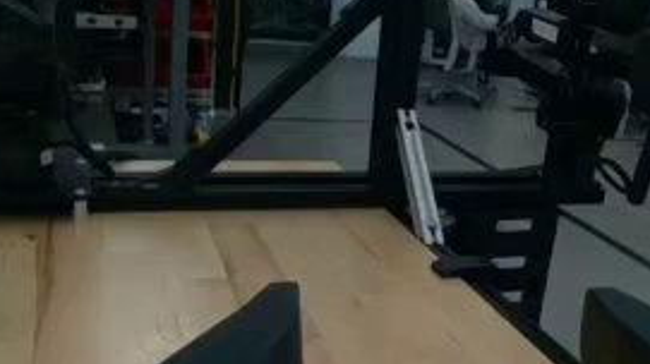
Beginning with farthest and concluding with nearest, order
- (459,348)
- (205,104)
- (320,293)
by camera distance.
(205,104) → (320,293) → (459,348)

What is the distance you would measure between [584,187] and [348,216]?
32.1cm

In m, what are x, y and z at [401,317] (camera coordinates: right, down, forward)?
(0.059, 0.102, 0.582)

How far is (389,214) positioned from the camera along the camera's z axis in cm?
81.0

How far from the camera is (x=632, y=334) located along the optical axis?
87mm

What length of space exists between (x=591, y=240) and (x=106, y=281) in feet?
10.168

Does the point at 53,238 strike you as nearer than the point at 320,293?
No

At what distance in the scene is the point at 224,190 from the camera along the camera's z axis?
800 mm

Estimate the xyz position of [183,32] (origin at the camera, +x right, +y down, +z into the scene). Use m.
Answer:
(-0.498, -0.534, 2.832)

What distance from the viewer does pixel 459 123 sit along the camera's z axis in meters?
5.103

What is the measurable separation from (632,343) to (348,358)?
441 millimetres

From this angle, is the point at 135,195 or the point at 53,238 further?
the point at 135,195

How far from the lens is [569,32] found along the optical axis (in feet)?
3.073

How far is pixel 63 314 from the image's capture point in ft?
1.798

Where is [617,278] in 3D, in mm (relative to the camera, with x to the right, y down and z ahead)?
(1149, 381, 2954)

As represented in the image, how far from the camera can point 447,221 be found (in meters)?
0.867

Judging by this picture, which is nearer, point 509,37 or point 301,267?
point 301,267

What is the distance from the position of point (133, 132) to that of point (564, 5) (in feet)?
9.446

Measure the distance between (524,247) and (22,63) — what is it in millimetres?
565

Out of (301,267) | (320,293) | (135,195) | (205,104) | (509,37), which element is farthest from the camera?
(205,104)

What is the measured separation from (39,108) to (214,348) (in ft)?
2.258

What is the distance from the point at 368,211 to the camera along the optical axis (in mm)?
813

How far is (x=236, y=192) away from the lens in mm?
799
